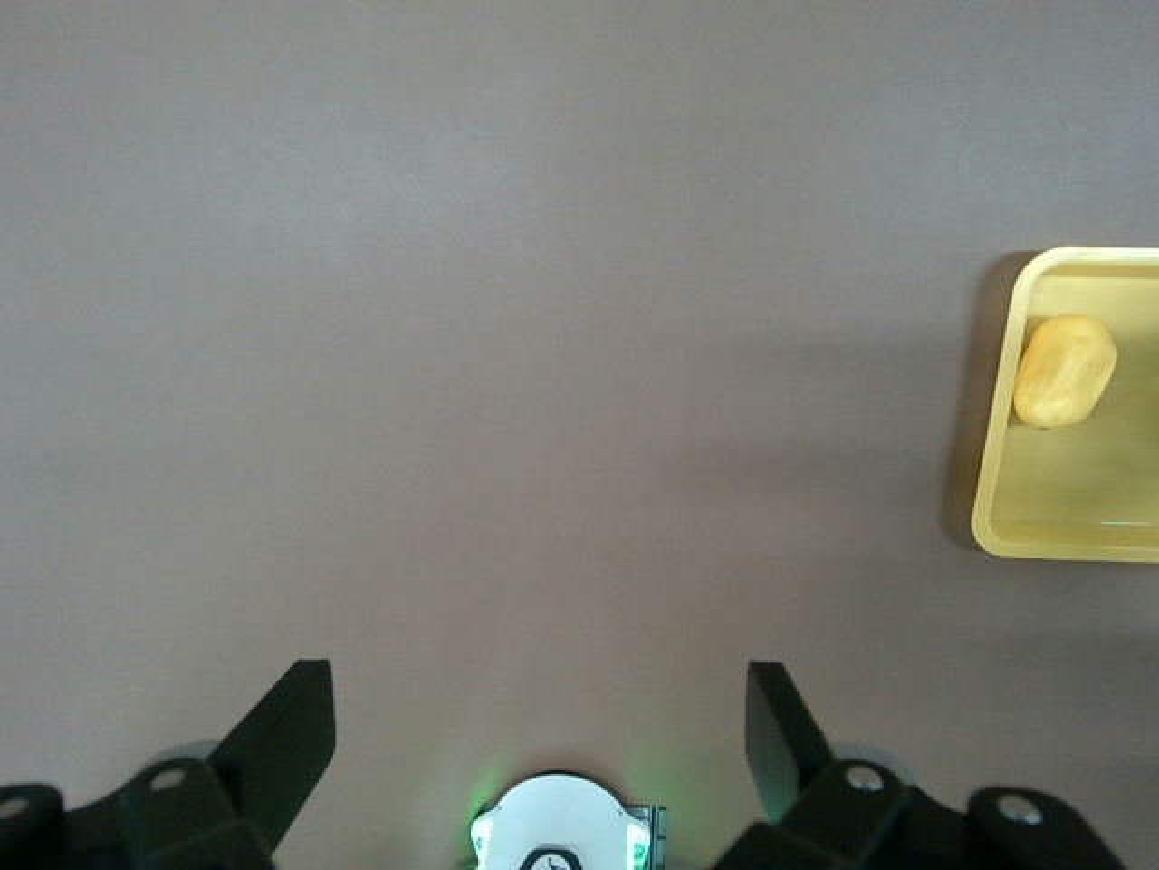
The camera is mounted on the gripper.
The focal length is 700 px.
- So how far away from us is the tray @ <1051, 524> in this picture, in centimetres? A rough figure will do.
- 60 cm
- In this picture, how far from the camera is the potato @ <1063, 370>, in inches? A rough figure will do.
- 21 in
